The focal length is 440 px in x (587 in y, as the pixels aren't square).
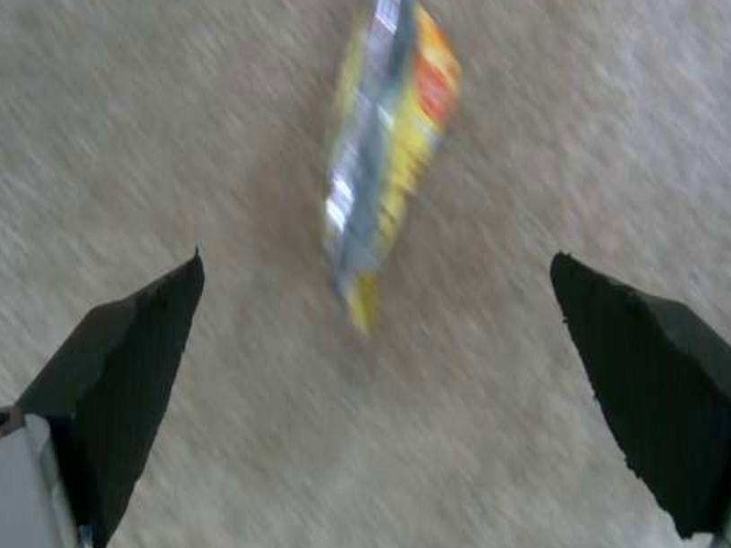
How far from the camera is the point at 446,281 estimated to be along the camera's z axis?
0.196m

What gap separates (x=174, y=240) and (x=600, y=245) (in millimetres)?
194

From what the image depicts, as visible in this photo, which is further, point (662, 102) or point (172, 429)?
point (662, 102)

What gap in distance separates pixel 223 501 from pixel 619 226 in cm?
20.2

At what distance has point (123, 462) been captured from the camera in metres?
0.082

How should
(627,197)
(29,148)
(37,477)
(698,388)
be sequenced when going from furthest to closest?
(627,197) > (29,148) > (698,388) > (37,477)

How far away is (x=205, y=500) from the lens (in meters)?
0.173

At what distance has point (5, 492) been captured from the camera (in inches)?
2.29

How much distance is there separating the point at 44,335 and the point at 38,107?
70 millimetres

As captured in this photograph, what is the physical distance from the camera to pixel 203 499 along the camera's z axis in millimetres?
173

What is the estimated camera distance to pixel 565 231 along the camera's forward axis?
0.676 ft

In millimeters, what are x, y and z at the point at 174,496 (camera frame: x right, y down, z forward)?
(-78, 68, 172)

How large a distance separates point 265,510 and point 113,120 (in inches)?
5.46

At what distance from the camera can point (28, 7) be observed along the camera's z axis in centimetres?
17.1

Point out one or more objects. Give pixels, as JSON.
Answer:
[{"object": "yellow wrapper", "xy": [385, 149]}]

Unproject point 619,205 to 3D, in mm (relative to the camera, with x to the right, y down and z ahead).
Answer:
(120, -25, 212)

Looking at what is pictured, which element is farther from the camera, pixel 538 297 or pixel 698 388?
pixel 538 297

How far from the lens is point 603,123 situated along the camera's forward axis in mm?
212
